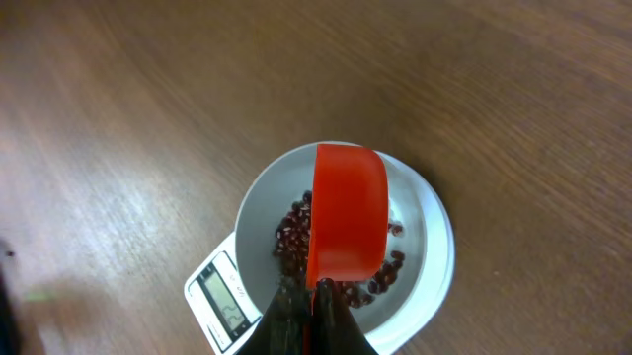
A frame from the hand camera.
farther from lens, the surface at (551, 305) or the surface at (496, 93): The surface at (496, 93)
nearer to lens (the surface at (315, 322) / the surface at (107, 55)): The surface at (315, 322)
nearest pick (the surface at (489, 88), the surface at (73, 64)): The surface at (489, 88)
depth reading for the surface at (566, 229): 22.3 cm
